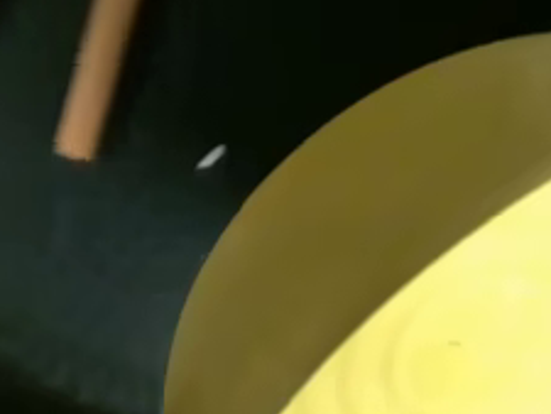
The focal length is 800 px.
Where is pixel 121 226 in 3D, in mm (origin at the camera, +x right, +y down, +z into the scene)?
(-34, 4, 173)

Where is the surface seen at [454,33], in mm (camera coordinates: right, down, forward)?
(34, -34, 162)

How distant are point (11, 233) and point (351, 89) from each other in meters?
0.081

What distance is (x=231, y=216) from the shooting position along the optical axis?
173mm

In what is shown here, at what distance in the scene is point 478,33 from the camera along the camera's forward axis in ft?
0.533

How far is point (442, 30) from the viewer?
0.533 ft

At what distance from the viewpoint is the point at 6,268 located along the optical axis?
6.90 inches

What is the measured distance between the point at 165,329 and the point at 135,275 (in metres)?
0.014

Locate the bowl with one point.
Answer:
(532, 339)

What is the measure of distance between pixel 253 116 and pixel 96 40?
0.118ft

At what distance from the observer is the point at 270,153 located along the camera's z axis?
0.555 feet

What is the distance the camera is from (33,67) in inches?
6.37

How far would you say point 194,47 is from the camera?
0.162 metres

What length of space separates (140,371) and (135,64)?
71mm

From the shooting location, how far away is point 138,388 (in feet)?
0.609
